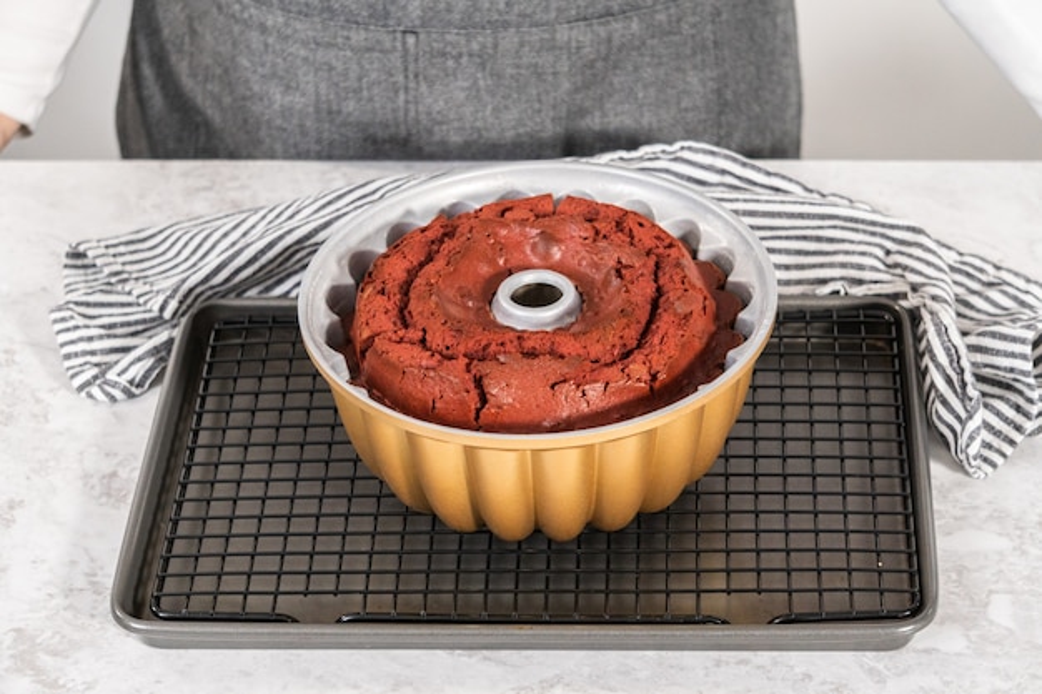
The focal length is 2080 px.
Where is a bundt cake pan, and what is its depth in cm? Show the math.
Location: (551, 458)
Edges: (318, 368), (754, 361)
Apparent span = √((754 - 318)² + (368 - 361)²) = 436 px
True span ≈ 23.2 cm
Distance from the camera = focal length × true span / apparent span = 2080 × 23.2 / 436 = 110.7 cm
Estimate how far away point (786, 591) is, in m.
1.10
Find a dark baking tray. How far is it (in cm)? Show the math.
Location: (431, 584)
Edges: (132, 525), (931, 511)
Apparent span = √((931 - 132)² + (525 - 511)²) = 799 px
True span ≈ 44.2 cm
Distance from the camera = focal length × true span / apparent span = 2080 × 44.2 / 799 = 115.1 cm
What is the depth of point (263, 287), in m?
1.34
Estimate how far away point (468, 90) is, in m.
1.45
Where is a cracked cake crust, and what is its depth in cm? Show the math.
Location: (538, 368)
Edges: (345, 328), (738, 308)
Apparent span = √((738 - 345)² + (328 - 308)²) = 394 px
True span ≈ 20.9 cm
Distance from the camera = focal length × true span / apparent span = 2080 × 20.9 / 394 = 110.3 cm
